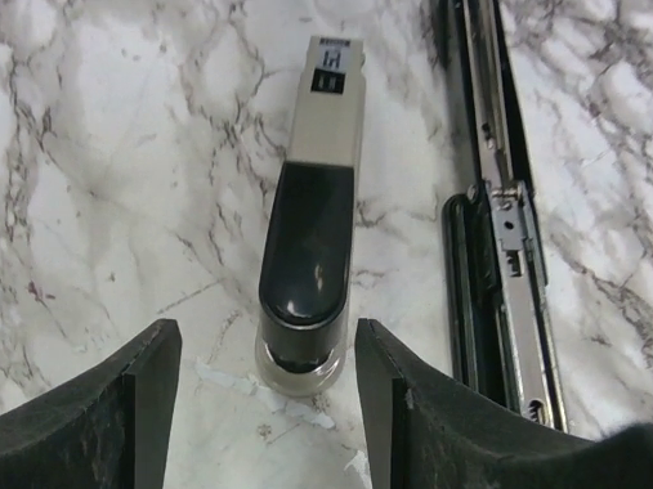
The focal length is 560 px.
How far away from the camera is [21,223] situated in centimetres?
24.8

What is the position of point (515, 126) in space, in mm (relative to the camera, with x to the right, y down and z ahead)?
(79, -49, 240)

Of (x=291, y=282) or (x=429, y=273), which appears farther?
(x=429, y=273)

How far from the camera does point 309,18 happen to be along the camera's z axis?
29.3cm

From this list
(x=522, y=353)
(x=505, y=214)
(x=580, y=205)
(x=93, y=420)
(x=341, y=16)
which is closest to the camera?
(x=93, y=420)

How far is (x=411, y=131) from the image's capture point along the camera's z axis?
269 mm

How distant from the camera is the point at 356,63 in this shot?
0.233 meters

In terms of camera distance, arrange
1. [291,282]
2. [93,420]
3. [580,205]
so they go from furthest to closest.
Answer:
[580,205]
[291,282]
[93,420]

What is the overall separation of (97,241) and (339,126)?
12.1 centimetres

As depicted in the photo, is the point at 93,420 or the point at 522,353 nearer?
the point at 93,420

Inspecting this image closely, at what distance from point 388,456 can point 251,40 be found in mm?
238

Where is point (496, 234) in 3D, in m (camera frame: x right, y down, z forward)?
(0.065, -0.004, 0.220)

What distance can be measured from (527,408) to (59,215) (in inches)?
8.33

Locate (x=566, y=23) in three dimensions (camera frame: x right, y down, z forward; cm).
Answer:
(12.1, -11.2, 29.5)

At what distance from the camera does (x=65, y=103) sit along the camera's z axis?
0.272 metres

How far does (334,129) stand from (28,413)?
0.499 ft

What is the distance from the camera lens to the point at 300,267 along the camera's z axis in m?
0.177

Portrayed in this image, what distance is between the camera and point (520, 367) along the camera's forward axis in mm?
202

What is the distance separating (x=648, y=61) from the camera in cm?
28.7

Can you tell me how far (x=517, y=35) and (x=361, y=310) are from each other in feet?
0.545

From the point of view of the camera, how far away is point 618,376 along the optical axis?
0.753 ft

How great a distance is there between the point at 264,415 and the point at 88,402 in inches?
5.59

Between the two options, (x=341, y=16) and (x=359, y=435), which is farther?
(x=341, y=16)
